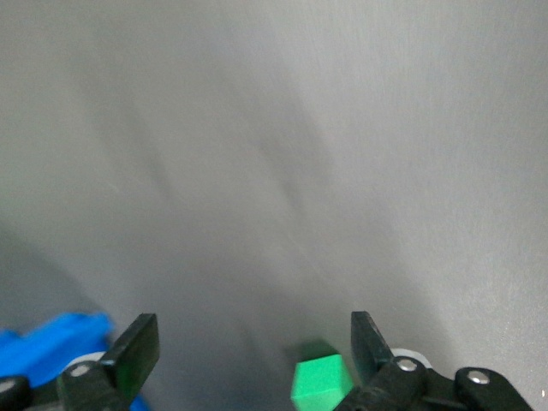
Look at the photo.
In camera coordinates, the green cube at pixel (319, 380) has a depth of 9.3 inches.
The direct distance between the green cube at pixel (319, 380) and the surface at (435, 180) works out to 6.3 inches.
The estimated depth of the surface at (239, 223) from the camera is 10.0 inches.
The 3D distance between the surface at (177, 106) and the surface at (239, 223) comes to 3.9 inches.
